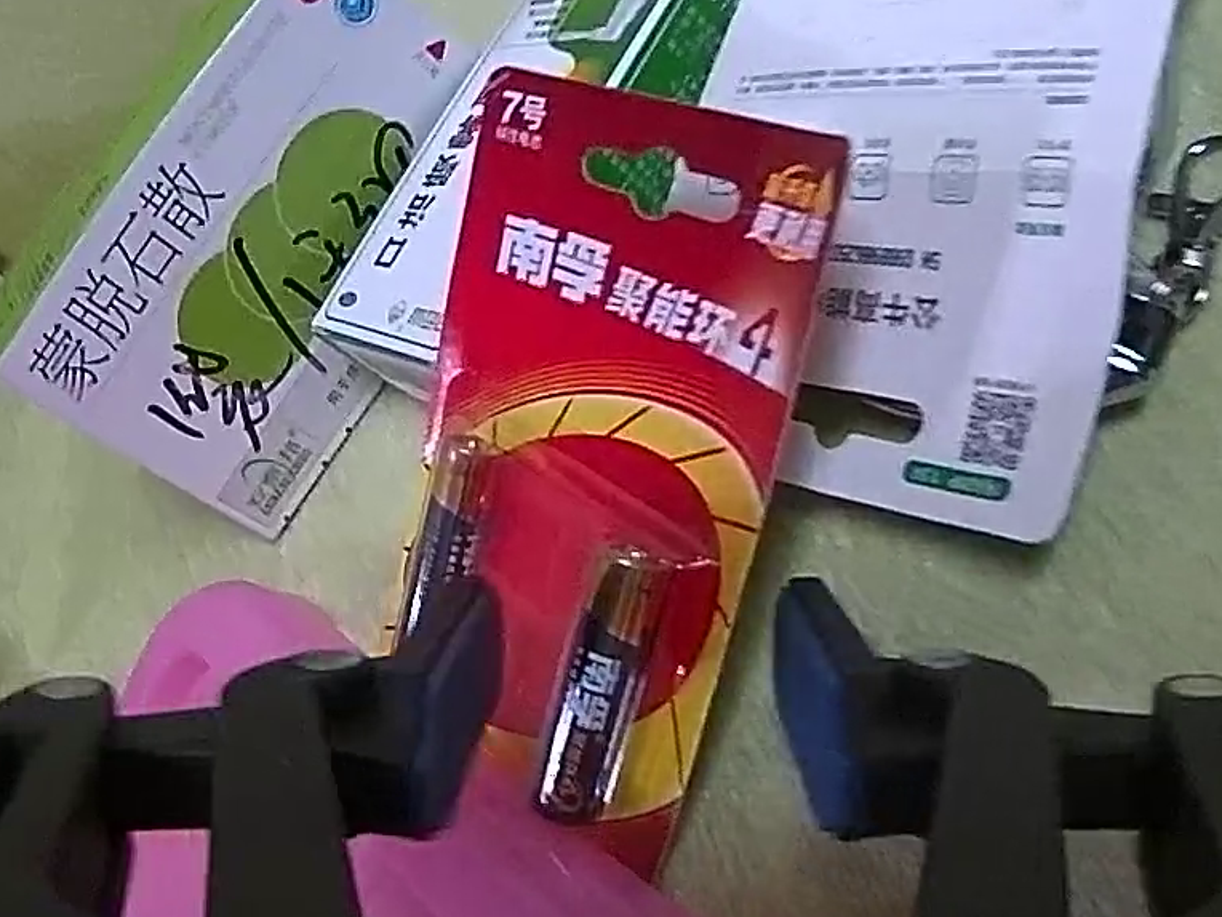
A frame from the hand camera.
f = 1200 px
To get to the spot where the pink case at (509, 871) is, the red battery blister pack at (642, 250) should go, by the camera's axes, 0.018 m to the left, 0.086 m down and 0.017 m back.
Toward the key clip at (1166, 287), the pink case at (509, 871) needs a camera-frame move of 0.090 m to the right, 0.081 m up and 0.001 m back.
